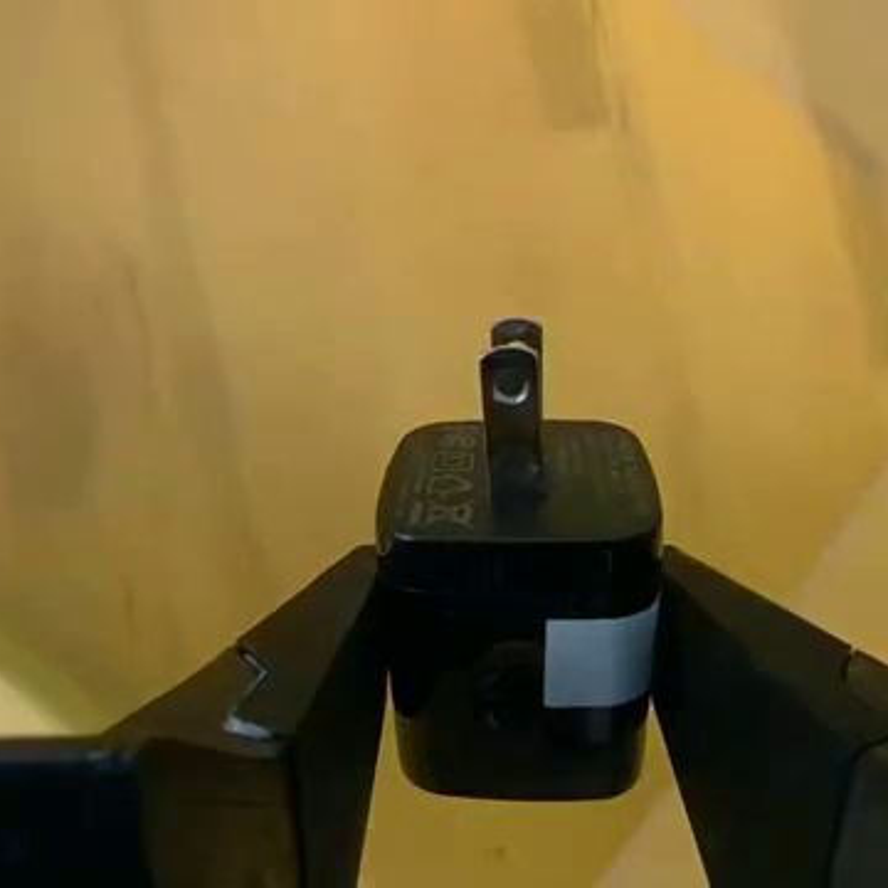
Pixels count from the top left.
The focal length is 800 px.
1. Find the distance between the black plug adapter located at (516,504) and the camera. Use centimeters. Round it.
9
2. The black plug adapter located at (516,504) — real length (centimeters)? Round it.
6
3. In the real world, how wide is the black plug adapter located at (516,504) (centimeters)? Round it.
3
